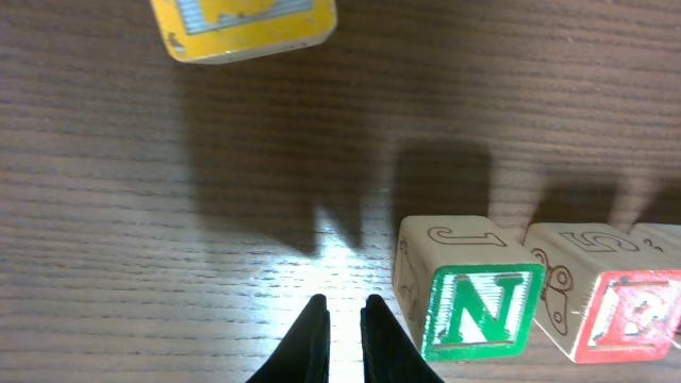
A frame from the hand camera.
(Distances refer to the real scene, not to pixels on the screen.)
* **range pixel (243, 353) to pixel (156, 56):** 98 millimeters.
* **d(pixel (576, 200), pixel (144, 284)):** 143 millimeters.
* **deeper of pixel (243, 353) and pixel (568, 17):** Pixel (243, 353).
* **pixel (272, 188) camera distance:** 102 millimeters.
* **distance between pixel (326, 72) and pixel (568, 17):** 69 millimeters.
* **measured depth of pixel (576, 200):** 115 millimeters.
